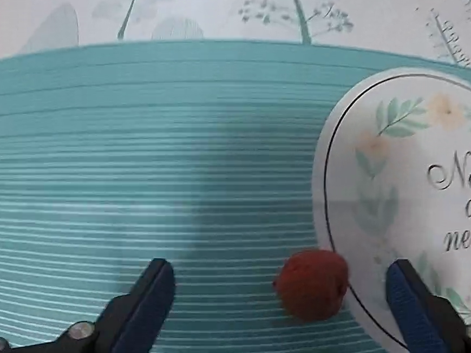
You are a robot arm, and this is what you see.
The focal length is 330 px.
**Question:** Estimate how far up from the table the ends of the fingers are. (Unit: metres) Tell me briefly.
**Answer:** To bring its tips level with the table, the hand must descend 0.024 m.

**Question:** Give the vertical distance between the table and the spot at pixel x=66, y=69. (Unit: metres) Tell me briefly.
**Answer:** The spot at pixel x=66, y=69 is 0.000 m above the table.

